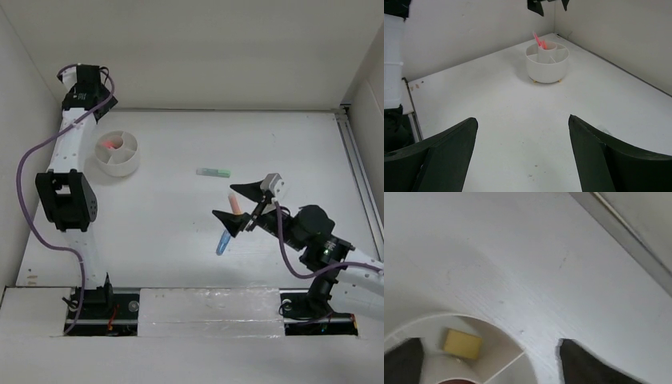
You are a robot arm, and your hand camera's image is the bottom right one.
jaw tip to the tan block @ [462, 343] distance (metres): 0.160
